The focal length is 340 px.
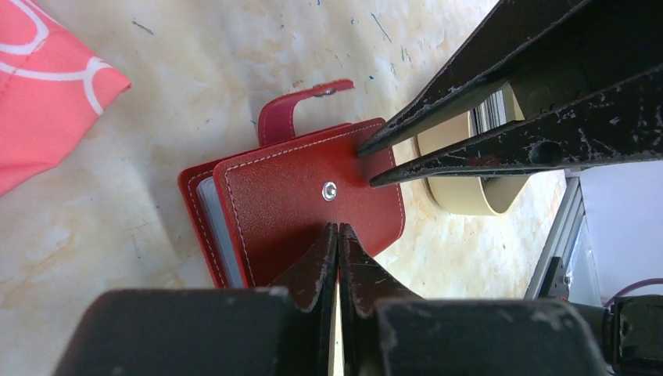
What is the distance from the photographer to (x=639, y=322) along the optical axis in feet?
1.121

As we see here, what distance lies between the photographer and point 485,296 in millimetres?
325

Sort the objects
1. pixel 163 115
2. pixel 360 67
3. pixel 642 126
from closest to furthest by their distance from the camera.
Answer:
pixel 642 126, pixel 163 115, pixel 360 67

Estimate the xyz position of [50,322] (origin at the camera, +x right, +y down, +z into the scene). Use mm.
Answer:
(-89, 42, 104)

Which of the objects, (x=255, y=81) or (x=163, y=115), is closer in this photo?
(x=163, y=115)

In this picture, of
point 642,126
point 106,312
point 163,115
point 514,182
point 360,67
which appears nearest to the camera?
point 106,312

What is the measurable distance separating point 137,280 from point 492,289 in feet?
1.055

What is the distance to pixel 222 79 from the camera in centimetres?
14.7

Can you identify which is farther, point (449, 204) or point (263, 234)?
point (449, 204)

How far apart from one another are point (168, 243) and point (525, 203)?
0.409 metres

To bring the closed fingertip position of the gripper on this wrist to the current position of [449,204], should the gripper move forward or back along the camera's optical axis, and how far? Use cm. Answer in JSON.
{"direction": "forward", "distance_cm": 10.3}

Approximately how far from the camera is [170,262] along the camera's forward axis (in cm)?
12.9

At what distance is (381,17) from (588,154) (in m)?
0.178

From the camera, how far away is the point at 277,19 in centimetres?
16.8

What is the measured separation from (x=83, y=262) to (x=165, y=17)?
9.5 cm

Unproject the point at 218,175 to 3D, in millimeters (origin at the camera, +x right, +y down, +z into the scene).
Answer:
(-40, -4, 113)

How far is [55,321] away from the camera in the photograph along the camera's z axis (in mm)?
105

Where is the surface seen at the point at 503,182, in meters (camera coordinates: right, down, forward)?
(0.146, -0.005, 0.294)

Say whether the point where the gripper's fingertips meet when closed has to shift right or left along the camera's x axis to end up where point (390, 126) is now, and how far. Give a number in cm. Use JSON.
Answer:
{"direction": "right", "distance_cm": 2.3}

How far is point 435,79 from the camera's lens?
0.127 meters

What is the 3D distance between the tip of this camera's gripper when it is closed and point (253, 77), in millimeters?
82

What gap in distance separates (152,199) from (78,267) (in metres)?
0.031

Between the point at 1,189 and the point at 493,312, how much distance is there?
11.4cm

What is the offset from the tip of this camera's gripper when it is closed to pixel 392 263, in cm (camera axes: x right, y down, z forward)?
(3.7, 3.1, 7.6)

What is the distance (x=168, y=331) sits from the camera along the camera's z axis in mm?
30

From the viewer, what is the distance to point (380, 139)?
152mm

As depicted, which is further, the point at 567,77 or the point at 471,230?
the point at 471,230
